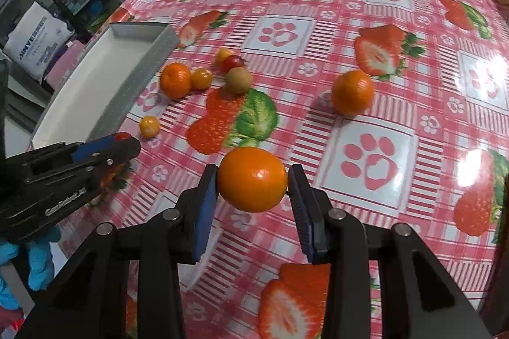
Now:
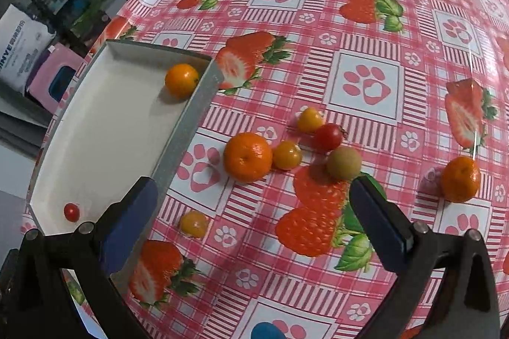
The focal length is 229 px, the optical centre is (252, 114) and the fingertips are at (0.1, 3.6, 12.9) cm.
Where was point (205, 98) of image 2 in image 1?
[162, 51]
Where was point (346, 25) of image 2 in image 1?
out of view
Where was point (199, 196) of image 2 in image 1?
[145, 114]
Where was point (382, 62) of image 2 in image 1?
[297, 19]
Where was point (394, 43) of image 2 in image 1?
[313, 6]
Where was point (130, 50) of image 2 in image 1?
[125, 29]
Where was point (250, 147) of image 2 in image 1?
[174, 72]
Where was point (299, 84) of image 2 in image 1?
[227, 39]
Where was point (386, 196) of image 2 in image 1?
[275, 108]
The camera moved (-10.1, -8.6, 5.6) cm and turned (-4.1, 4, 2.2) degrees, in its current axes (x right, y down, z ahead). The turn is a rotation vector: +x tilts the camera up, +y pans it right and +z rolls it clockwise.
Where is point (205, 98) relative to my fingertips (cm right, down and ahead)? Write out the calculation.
Same point in image 1: (162, 51)
Lens distortion: too large to triangulate
Depth ≈ 21.7 cm
Right of the camera = (x - centre x) × depth / focal length = (205 - 252) × 21.7 / 229 = -4.5 cm
Down from the camera = (y - centre y) × depth / focal length = (98 - 114) × 21.7 / 229 = -1.5 cm
From the fingertips = (right, down, depth) - fingertips = (-4.5, -1.5, 21.7) - (0.1, 3.6, 12.9) = (-4.6, -5.1, 8.8) cm
Is that point where the fingertips would close? no
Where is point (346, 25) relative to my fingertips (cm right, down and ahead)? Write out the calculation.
Same point in image 1: out of view, so can't triangulate
Depth ≈ 23.4 cm
Right of the camera ≈ 10.9 cm
Down from the camera ≈ -10.2 cm
From the fingertips = (right, down, depth) - fingertips = (10.9, -10.2, 23.4) - (0.1, 3.6, 12.9) = (10.8, -13.8, 10.5) cm
Is that point where the fingertips would close? no
